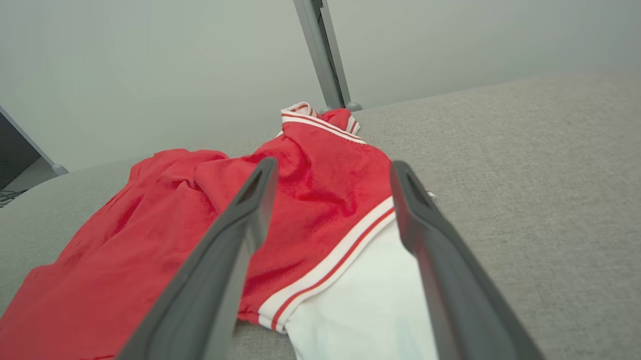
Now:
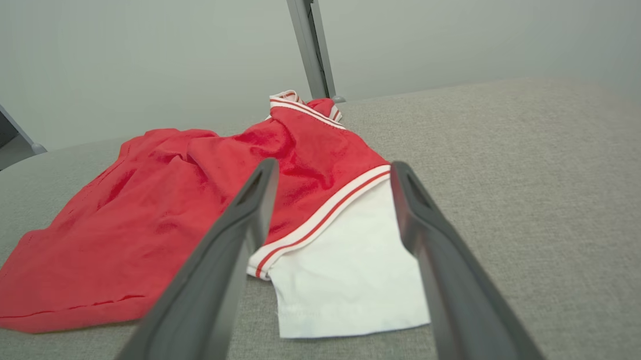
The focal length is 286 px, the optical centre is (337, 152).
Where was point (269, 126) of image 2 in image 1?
[281, 145]
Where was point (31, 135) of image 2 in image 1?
[50, 155]
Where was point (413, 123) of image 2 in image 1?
[440, 132]
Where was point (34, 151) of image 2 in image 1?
[55, 172]
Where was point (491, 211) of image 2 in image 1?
[546, 239]
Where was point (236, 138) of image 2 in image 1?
[246, 159]
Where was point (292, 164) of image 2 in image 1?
[308, 188]
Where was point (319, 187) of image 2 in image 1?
[339, 214]
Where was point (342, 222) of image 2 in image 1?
[368, 257]
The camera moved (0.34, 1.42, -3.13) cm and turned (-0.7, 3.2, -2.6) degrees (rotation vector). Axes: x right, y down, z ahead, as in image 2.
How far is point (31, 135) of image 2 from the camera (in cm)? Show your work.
Match in image 1: (50, 155)
Lens distortion: too large to triangulate
Estimated depth ≈ 89.7 cm
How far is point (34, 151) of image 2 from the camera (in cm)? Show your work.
Match in image 1: (55, 172)
Lens distortion: too large to triangulate
Estimated depth ≈ 90.1 cm
